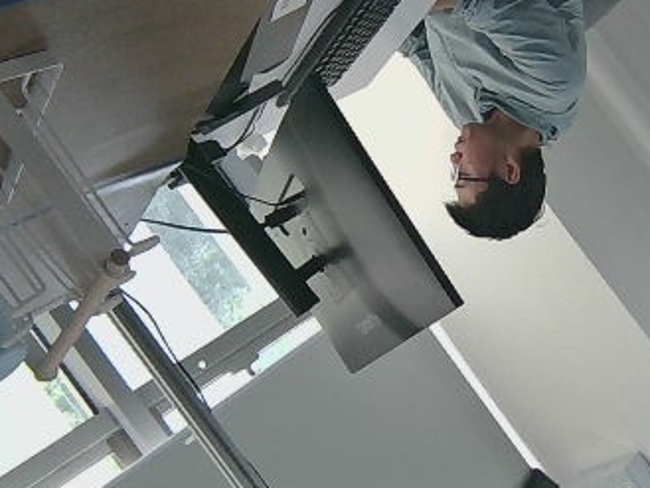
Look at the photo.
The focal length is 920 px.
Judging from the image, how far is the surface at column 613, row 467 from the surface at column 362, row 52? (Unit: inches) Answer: ~61.8 inches
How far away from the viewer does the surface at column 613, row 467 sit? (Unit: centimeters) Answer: ~256.9 centimeters
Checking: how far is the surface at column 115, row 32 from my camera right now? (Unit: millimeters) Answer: ~761 millimeters
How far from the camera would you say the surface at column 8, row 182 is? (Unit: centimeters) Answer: ~85.7 centimeters
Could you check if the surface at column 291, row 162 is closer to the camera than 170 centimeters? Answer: yes
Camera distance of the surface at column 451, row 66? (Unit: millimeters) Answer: ~1963 millimeters
